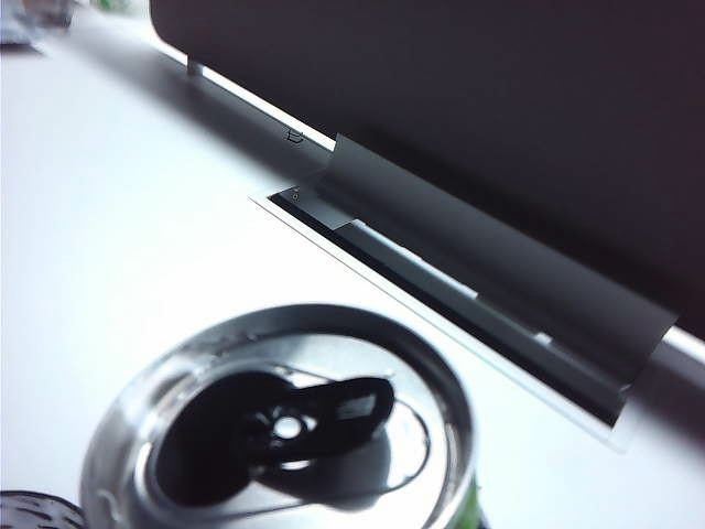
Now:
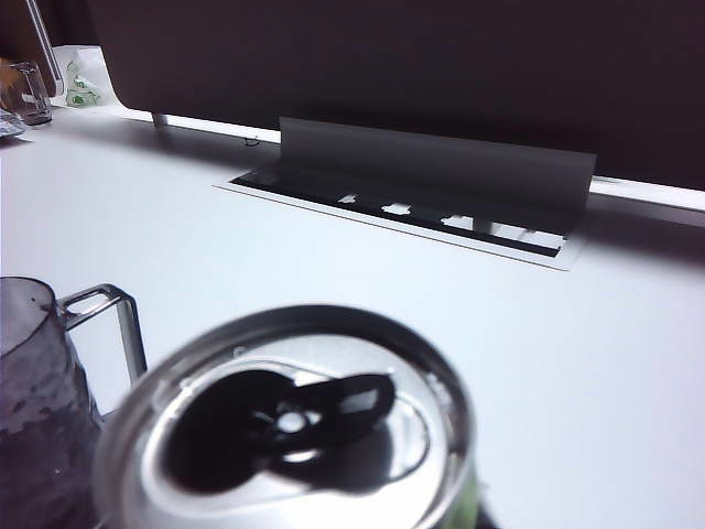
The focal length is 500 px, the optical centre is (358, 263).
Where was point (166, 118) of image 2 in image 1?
[202, 68]
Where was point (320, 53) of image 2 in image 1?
[405, 82]
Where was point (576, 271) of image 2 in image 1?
[631, 453]
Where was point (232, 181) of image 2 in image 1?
[271, 197]
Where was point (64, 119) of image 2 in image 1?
[85, 28]
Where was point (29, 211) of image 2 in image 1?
[33, 174]
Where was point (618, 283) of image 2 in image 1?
[672, 491]
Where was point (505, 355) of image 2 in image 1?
out of view
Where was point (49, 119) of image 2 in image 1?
[67, 22]
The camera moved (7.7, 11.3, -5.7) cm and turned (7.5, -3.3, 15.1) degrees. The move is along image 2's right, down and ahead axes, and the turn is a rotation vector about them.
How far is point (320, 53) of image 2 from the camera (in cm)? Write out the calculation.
Same point in image 1: (405, 82)
Lens distortion: small
Without the rotation = (405, 82) rotated by (-7.5, 3.3, -15.1) degrees = (393, 142)
Parallax in y = 142 - 53 = 89 px
Pixels from centre = 142 - 263 = -121 px
Depth = (focal length · move down - pixels from centre · move ahead) / parallax = (500 · 11.3 - (-121) · (-5.7)) / 89 = (5650 - 689.7) / 89 = 4960.3 / 89 = 55.7 cm
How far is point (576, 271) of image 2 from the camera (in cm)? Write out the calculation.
Same point in image 1: (631, 453)
Lens distortion: small
Without the rotation = (631, 453) rotated by (-7.5, 3.3, -15.1) degrees = (739, 449)
Parallax in y = 449 - 271 = 178 px
Pixels from centre = 449 - 263 = 186 px
Depth = (focal length · move down - pixels from centre · move ahead) / parallax = (500 · 11.3 - 186 · (-5.7)) / 178 = (5650 - (-1060.2)) / 178 = 6710.2 / 178 = 37.7 cm
